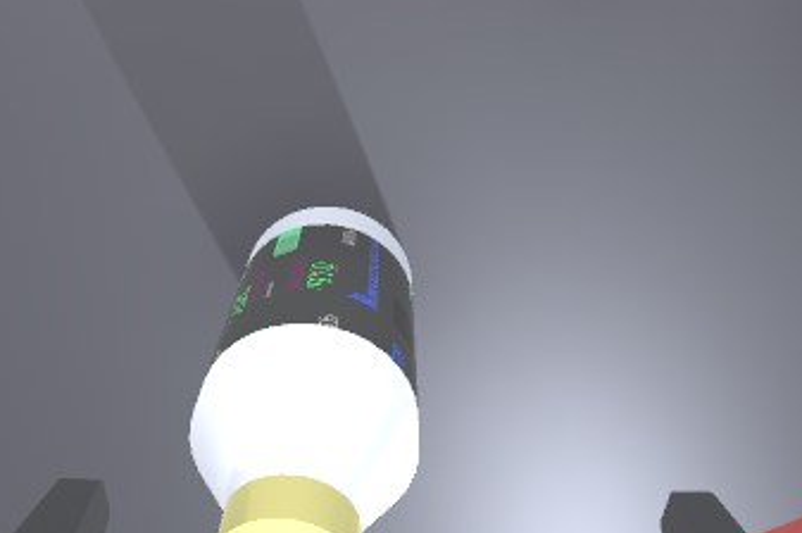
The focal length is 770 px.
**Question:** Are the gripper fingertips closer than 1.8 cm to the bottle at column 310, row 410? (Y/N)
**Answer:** N

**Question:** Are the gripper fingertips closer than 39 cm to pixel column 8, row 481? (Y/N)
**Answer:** Y

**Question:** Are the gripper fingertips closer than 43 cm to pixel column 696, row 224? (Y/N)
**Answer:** Y

